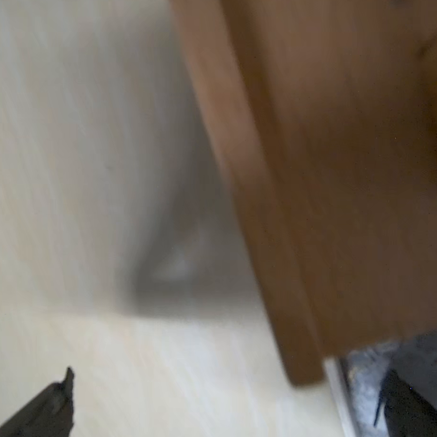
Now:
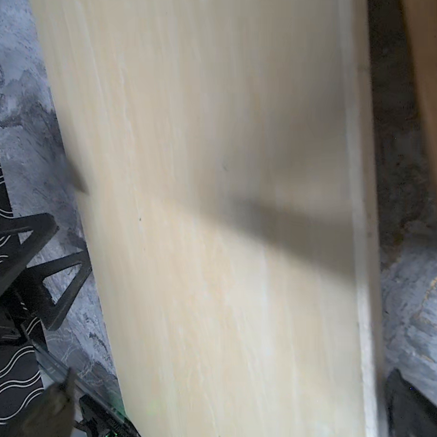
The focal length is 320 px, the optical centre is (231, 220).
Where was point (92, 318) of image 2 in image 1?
out of view
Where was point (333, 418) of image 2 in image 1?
out of view
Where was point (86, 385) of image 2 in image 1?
out of view
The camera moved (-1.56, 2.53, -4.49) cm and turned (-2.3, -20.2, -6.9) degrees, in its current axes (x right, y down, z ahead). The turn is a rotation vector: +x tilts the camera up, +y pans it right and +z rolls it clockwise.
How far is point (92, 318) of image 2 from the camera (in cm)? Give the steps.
In image 1: out of view, so can't triangulate
Depth ≈ 37.2 cm
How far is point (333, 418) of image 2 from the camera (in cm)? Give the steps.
In image 1: out of view, so can't triangulate
Depth ≈ 11.5 cm
